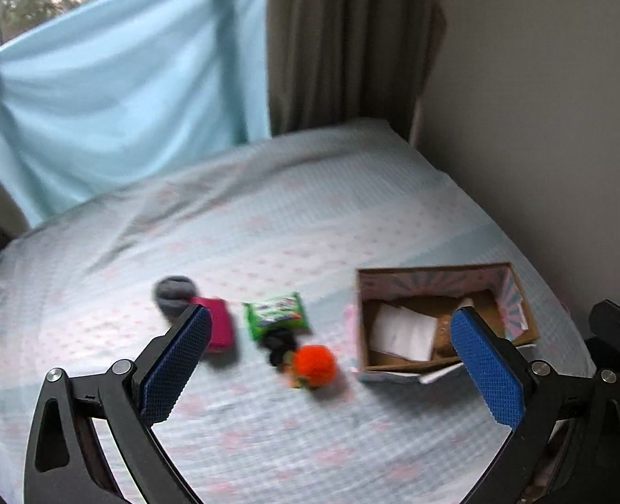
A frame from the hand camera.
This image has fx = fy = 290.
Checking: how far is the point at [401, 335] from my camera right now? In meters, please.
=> About 0.485 m
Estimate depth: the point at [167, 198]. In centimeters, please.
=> About 70.5 cm
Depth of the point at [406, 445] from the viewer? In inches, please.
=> About 14.4 in
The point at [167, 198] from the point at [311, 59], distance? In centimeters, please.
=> About 56.6 cm
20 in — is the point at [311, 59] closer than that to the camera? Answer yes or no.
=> No
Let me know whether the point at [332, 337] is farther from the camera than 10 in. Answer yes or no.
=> Yes
